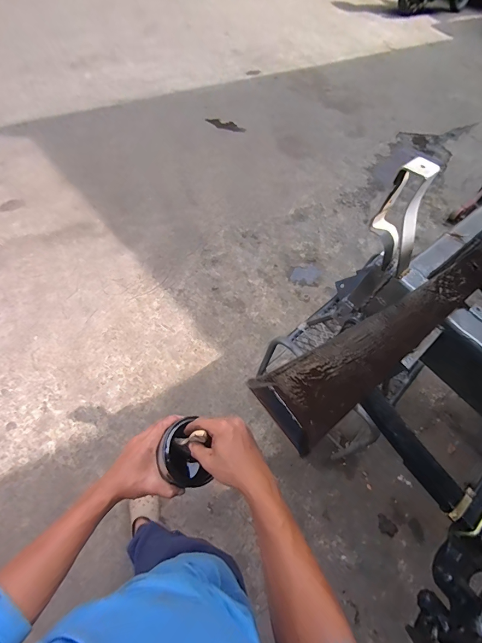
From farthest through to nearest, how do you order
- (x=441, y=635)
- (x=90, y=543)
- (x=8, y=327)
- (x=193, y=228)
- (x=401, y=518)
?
(x=193, y=228)
(x=8, y=327)
(x=401, y=518)
(x=90, y=543)
(x=441, y=635)

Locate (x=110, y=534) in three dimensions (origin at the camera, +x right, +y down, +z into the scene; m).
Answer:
(-0.489, 0.799, 1.198)

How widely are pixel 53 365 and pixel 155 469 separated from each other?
1337 mm

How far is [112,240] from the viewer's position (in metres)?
2.016

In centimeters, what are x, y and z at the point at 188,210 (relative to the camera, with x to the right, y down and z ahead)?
(-36.6, -76.9, 221.8)

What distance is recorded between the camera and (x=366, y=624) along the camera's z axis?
1.091m

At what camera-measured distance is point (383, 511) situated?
4.212 ft

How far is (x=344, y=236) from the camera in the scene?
7.344 ft

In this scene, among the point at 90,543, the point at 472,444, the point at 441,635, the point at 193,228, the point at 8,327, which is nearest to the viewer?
the point at 441,635

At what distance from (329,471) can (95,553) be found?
938 mm

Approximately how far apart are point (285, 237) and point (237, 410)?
49.49 inches

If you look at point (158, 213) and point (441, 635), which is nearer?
point (441, 635)

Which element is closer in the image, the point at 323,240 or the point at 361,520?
the point at 361,520

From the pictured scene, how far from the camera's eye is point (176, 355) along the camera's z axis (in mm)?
1599

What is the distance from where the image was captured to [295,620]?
317 millimetres

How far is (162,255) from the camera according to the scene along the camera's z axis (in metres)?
2.005

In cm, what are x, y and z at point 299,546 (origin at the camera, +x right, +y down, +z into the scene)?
(6.4, 24.5, 34.7)

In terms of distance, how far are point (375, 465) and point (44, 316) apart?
69.84 inches

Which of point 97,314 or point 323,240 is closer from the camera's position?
point 97,314

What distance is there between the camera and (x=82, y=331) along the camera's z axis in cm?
165.4

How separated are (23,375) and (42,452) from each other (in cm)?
40.3

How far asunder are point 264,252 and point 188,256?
0.490 meters

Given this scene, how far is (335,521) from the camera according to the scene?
4.032ft
